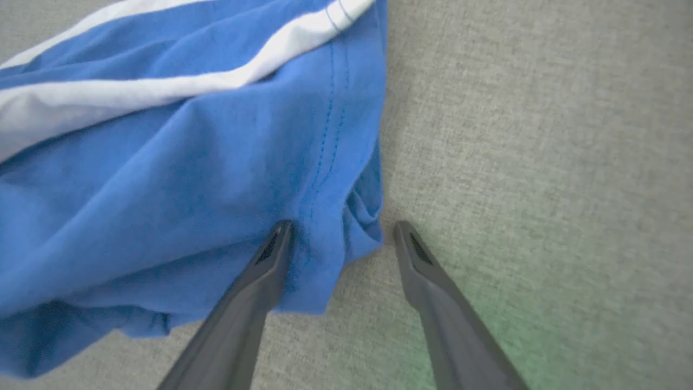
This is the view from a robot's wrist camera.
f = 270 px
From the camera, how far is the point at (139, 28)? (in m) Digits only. 0.113
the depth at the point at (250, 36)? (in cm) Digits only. 10.2
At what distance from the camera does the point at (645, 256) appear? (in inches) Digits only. 2.9
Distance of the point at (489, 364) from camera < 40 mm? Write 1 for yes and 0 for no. 0
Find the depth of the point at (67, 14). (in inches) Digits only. 6.3
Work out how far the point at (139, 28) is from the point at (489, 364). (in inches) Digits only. 7.0
